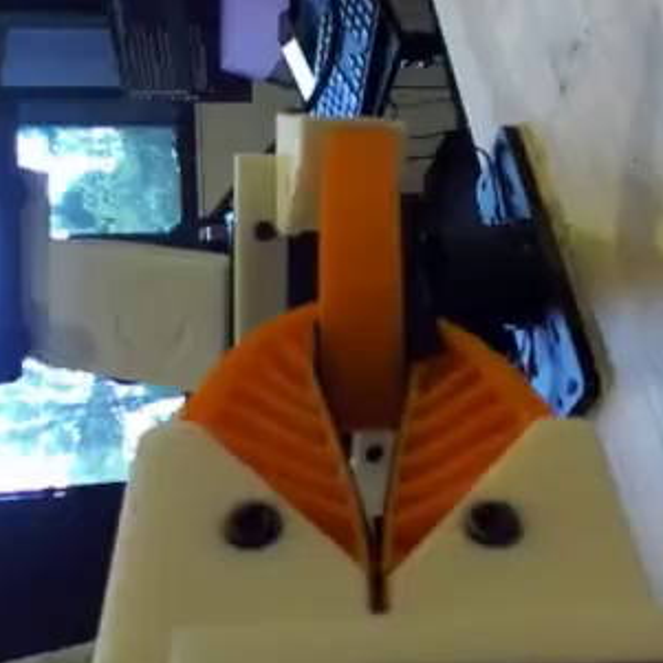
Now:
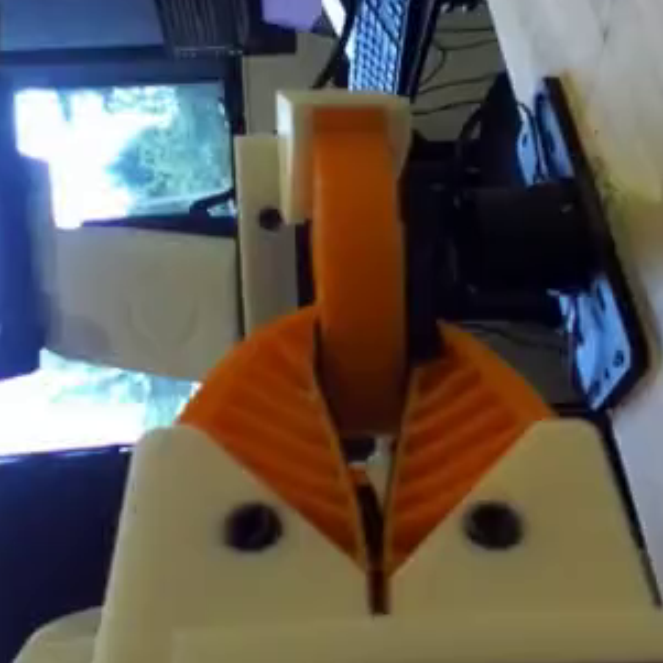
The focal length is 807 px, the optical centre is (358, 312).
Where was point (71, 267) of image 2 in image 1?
[63, 275]
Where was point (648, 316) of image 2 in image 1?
[600, 346]
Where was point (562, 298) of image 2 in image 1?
[518, 333]
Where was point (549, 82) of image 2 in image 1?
[509, 131]
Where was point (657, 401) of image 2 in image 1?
[608, 426]
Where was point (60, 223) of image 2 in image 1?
[53, 234]
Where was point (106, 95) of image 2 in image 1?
[51, 137]
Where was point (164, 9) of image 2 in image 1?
[122, 53]
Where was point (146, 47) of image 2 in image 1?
[100, 89]
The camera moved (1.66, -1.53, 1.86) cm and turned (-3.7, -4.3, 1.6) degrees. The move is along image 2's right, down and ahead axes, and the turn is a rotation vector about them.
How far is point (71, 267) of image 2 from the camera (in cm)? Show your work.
Same point in image 1: (63, 275)
Lens distortion: small
With the camera's turn undone = (63, 275) rotated by (3.7, 4.3, -1.6) degrees = (127, 231)
Parallax in x = 127 − 71 = 56 px
Pixels from centre = 127 − 358 = -231 px
Depth = (focal length × move right − pixels from centre × move ahead) / parallax = (807 × 1.66 − (-231) × 1.86) / 56 = (1339.62 − (-429.66)) / 56 = 1769.28 / 56 = 31.6 cm
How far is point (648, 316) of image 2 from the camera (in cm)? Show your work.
Same point in image 1: (600, 346)
Lens distortion: small
With the camera's turn undone = (600, 346) rotated by (3.7, 4.3, -1.6) degrees = (668, 286)
Parallax in y = 286 − 316 = -30 px
Pixels from centre = 286 − 312 = -26 px
Depth = (focal length × move down − pixels from centre × move ahead) / parallax = (807 × (-1.53) − (-26) × 1.86) / (-30) = (-1234.71 − (-48.36)) / (-30) = -1186.35 / (-30) = 39.5 cm
